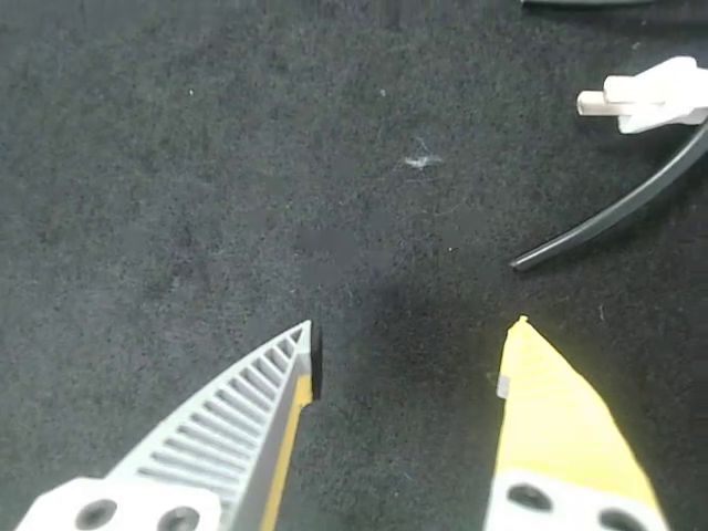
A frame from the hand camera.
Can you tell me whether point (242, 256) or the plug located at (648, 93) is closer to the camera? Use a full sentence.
Between point (242, 256) and the plug located at (648, 93), the one that comes first in depth is the plug located at (648, 93).

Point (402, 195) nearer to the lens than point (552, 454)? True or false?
False.

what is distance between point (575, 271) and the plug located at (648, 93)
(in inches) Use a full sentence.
The Euclidean distance from point (575, 271) to the plug located at (648, 93) measures 1.9 inches.

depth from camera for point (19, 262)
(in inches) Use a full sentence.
The camera is separated from point (19, 262) by 6.2 inches.

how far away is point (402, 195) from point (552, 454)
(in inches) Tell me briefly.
Straight-line distance, point (552, 454) to point (402, 195): 3.3 inches.

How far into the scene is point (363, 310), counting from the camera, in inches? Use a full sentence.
Measured from the camera, point (363, 310) is 5.8 inches away.

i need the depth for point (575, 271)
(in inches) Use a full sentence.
In this image, the depth of point (575, 271) is roughly 5.6 inches.

